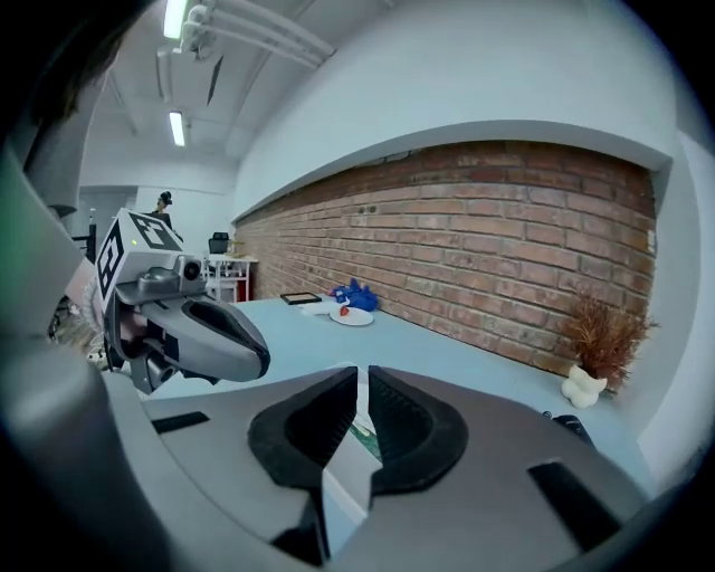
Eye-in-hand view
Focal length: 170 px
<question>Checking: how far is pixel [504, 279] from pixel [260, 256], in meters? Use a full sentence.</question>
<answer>Pixel [260, 256] lies at a distance from pixel [504, 279] of about 2.265 meters.</answer>
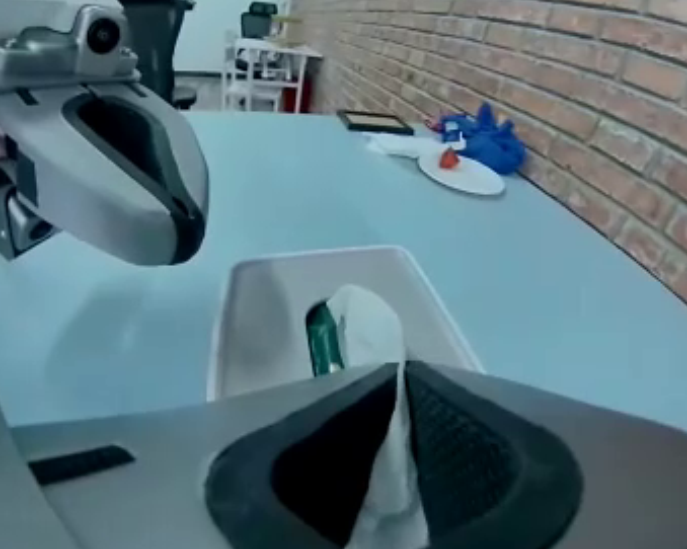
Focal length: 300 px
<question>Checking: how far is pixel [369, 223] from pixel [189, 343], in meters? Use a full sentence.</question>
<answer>Pixel [189, 343] lies at a distance from pixel [369, 223] of about 0.220 meters.</answer>
